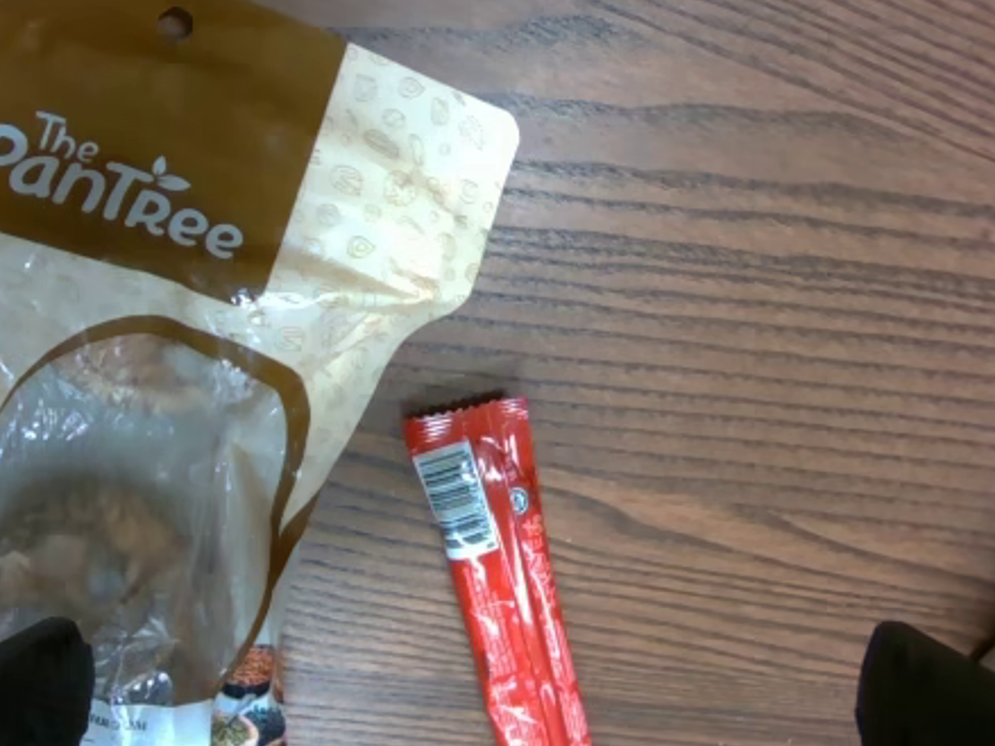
Q: Seen from the reverse side of a transparent slide of this photo, which side of the small red sachet at 472,447 is the beige plastic snack pouch at 118,205 on: left or right?
(A) right
(B) left
A: A
Q: Would a line sliding down from the top of the photo reach the beige plastic snack pouch at 118,205 before the small red sachet at 472,447?
(A) no
(B) yes
A: B
Q: Suppose the image is a map with north at the bottom. Is the beige plastic snack pouch at 118,205 north of the small red sachet at 472,447?
(A) no
(B) yes
A: A
Q: If the small red sachet at 472,447 were shoved straight toward the beige plastic snack pouch at 118,205, which way would it slide in the camera's view, left or right?
(A) right
(B) left
A: B
